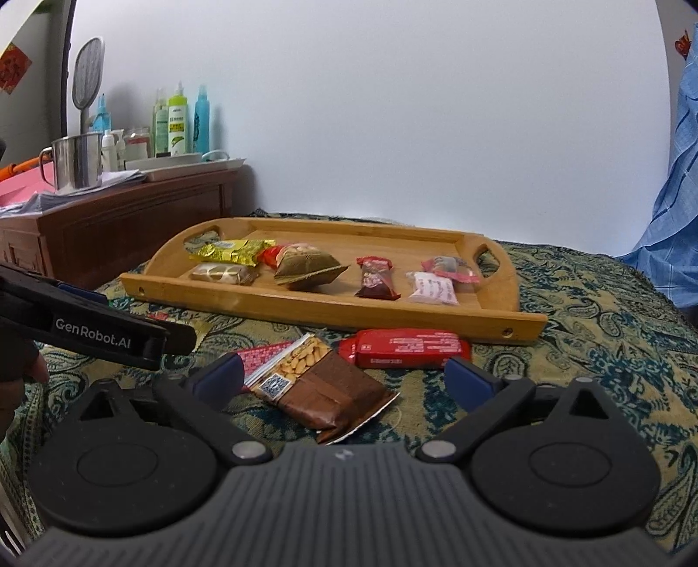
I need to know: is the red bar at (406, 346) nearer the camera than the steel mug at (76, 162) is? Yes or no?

Yes

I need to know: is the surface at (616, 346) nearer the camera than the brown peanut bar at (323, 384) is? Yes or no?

No

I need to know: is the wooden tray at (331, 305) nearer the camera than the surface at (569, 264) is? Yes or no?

Yes

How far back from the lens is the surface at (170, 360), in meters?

0.203 meters

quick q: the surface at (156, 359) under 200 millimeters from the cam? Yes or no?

Yes

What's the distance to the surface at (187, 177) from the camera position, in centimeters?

53.0 centimeters

